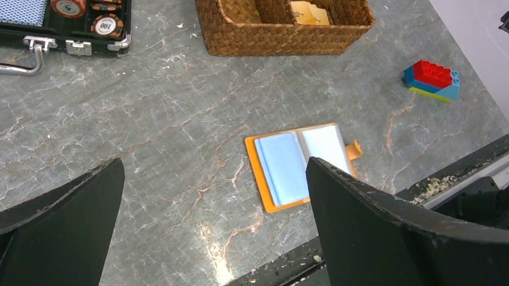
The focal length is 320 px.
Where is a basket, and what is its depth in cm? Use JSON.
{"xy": [249, 26], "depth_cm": 41.4}
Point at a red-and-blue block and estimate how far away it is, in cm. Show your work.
Pixel: (429, 77)
Endpoints: (405, 70), (459, 88)
Size in pixels = √((459 − 405)² + (88 − 70)²) = 57 px
True size ≈ 9.7 cm
Distance = focal length × true size / size in pixels = 320 × 9.7 / 57 = 54.5 cm
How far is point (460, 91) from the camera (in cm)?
63.0
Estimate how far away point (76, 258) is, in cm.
9.9
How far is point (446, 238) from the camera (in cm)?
6.1
